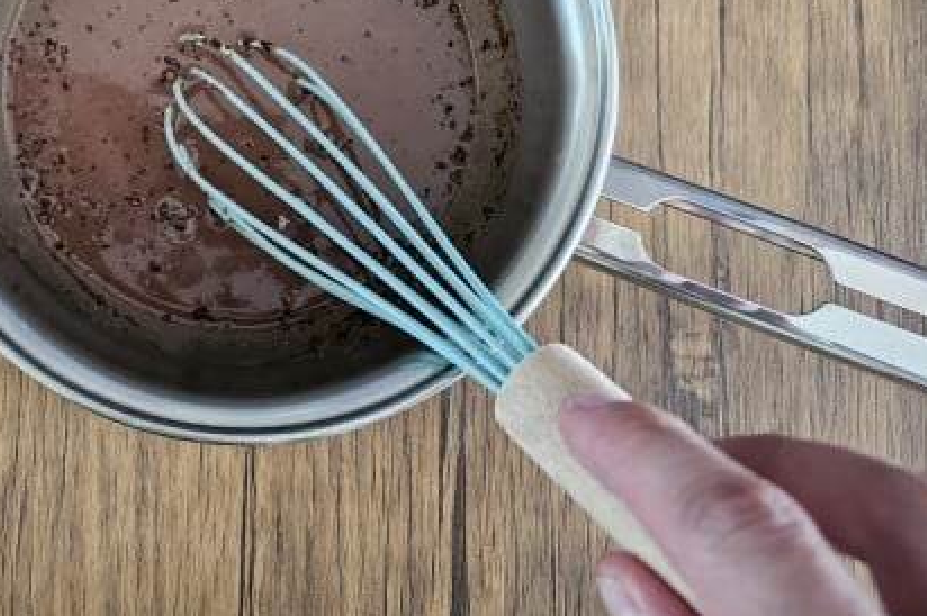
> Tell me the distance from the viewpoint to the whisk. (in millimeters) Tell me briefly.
About 387 mm.
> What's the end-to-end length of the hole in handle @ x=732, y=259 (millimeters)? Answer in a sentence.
My estimate is 58 mm.
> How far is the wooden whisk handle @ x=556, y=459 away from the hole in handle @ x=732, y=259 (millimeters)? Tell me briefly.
Approximately 120 mm.
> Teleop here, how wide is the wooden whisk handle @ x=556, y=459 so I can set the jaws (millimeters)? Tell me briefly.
Around 21 mm across.
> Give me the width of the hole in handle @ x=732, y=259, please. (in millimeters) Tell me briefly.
Just about 15 mm.
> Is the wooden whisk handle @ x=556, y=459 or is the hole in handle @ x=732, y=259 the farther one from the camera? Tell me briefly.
The hole in handle, I'd say.
